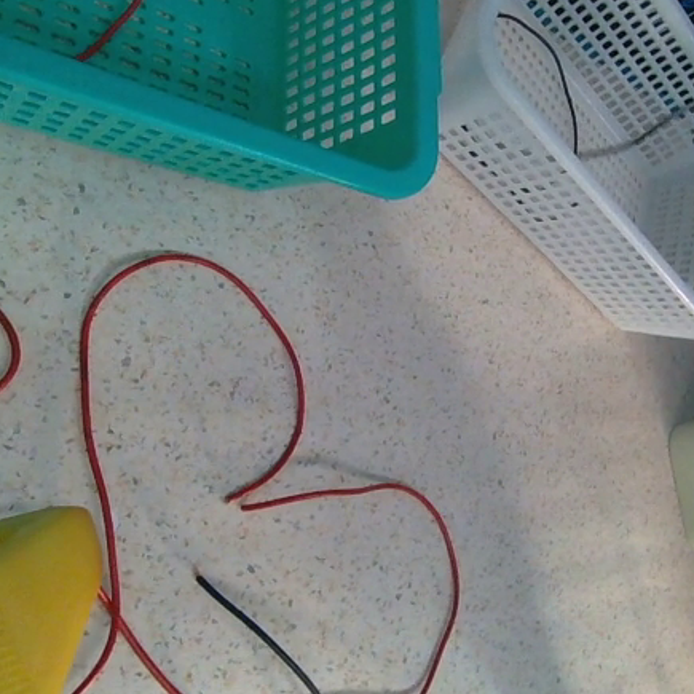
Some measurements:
- Sliding the white basket near 645,268 straight sideways out of the frame, which way is the shorter trip, right or left?
- right
- From which side should air be blown at the white basket near 645,268 to move it away from the photo's middle, right or left?
- left
